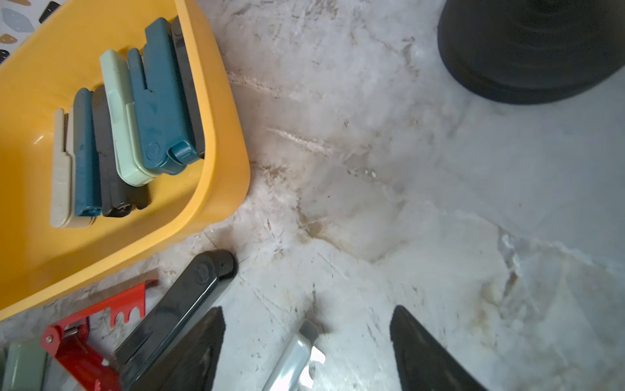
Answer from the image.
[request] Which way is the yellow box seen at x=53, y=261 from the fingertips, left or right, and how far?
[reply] left 32.4cm
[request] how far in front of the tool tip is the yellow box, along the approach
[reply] around 14.6cm
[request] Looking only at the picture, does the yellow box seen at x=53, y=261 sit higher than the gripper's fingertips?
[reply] yes
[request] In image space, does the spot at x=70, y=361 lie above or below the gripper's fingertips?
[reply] below
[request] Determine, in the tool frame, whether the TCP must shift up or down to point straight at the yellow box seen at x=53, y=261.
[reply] down
